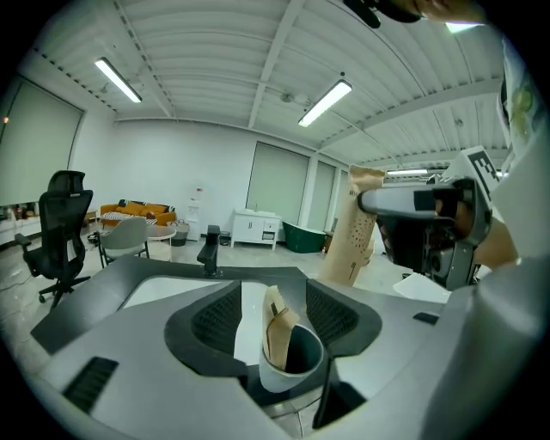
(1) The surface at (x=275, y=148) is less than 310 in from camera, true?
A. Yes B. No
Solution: A.
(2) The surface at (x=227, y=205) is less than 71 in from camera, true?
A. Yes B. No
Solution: B.
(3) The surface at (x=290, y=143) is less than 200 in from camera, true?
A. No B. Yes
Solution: B.
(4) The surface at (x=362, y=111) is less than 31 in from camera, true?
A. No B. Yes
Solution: A.
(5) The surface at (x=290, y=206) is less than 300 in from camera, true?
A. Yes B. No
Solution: A.
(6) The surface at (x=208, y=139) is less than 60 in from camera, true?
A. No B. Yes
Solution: A.
